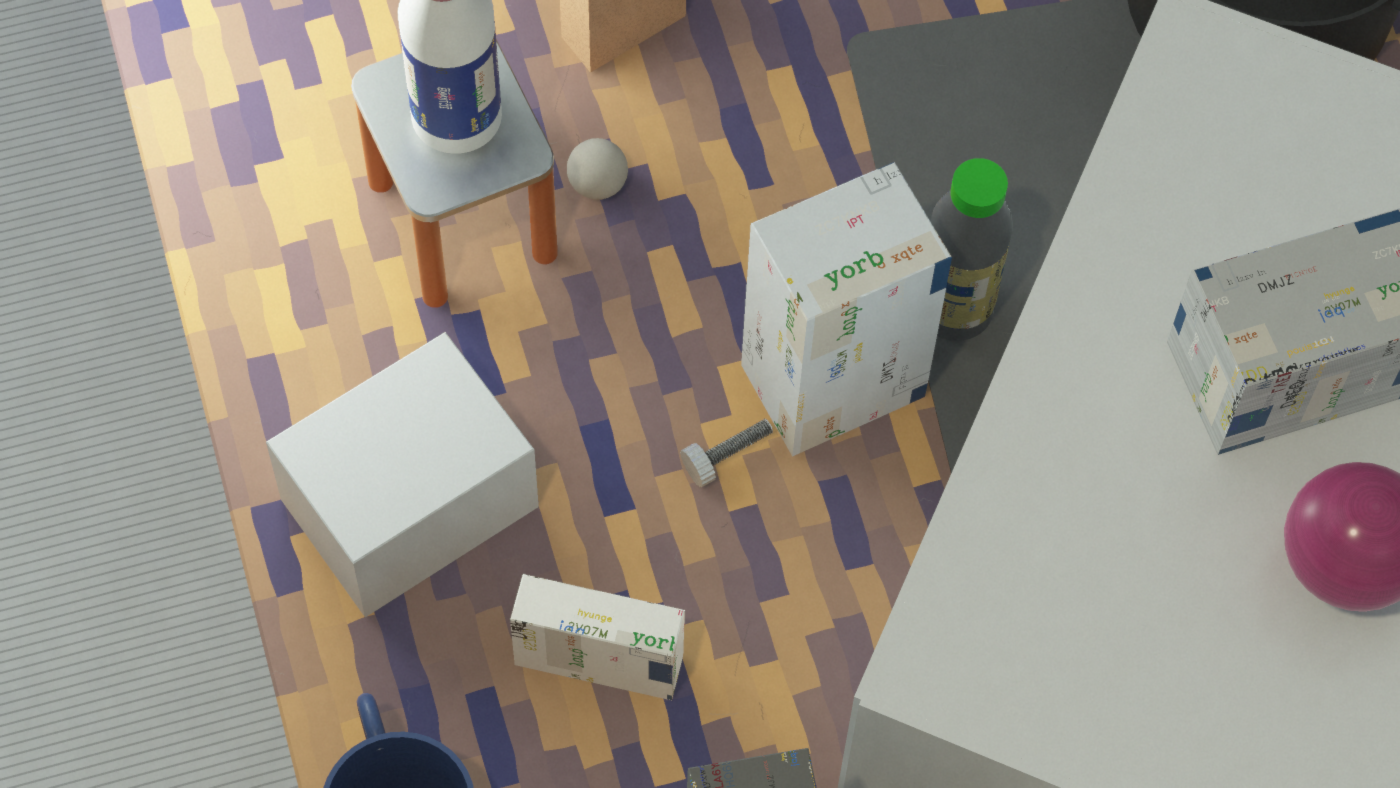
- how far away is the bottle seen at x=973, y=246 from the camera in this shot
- ~169 cm.
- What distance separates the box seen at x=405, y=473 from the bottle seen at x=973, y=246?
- ~34 cm.
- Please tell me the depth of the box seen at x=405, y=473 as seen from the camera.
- ~166 cm.
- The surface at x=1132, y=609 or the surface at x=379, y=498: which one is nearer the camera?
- The surface at x=1132, y=609.
